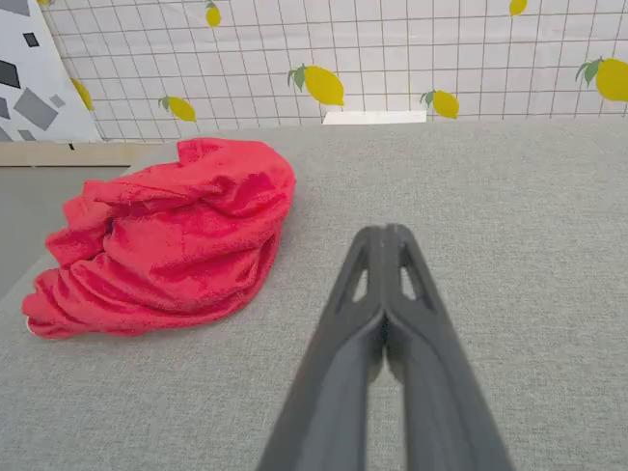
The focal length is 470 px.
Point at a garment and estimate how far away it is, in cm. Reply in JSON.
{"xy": [163, 238], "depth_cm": 28.9}
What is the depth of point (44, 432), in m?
0.26
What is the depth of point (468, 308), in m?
0.29
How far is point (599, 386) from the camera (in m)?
0.24
